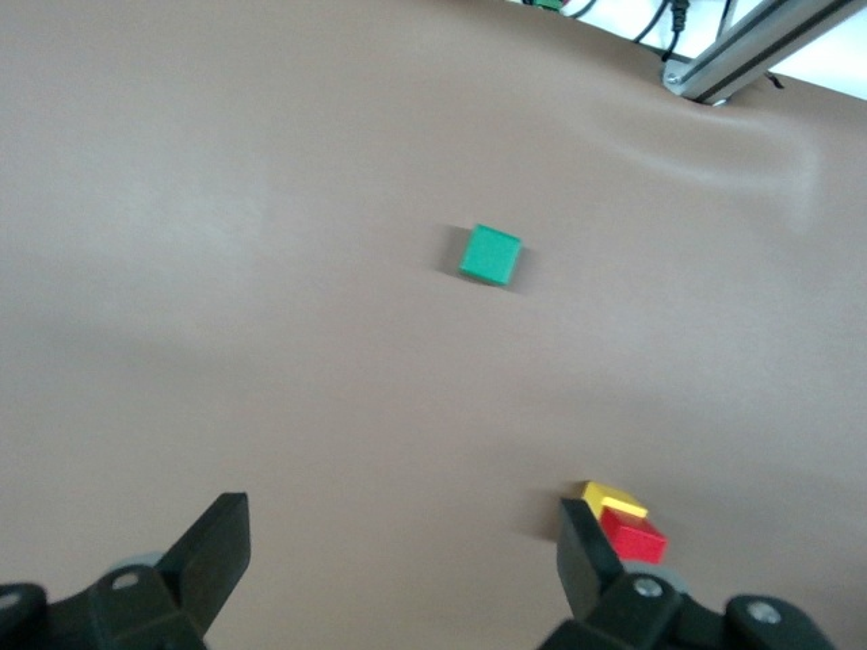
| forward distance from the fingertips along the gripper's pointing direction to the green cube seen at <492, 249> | 37.7 centimeters |
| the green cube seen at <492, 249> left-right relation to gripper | right |
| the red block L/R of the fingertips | right |
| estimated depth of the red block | 50.3 centimeters |
